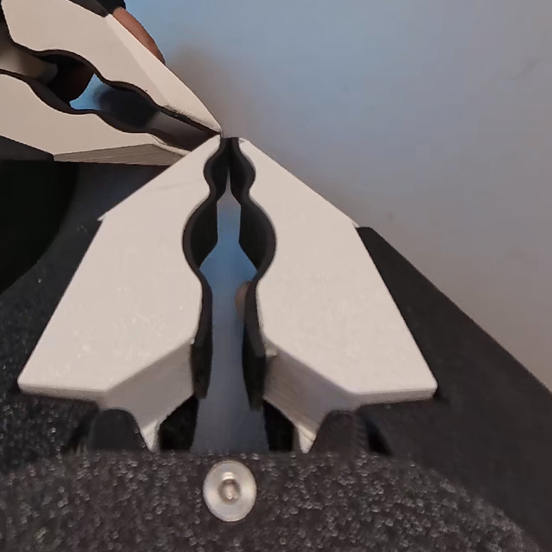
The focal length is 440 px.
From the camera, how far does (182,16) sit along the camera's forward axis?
0.687 ft

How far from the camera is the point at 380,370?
0.239ft

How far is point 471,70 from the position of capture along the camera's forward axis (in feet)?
0.402

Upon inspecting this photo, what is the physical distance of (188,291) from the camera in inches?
3.16

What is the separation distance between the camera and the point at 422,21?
132 mm

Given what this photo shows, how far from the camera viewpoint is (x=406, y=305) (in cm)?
8.2

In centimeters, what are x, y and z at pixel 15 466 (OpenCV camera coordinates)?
(-3.3, 2.3, 5.9)

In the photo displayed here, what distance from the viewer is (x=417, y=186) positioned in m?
0.131

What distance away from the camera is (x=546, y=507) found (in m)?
0.062

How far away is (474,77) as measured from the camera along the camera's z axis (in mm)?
122

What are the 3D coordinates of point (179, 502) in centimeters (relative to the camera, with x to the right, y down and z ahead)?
(-1.1, 2.4, 5.4)
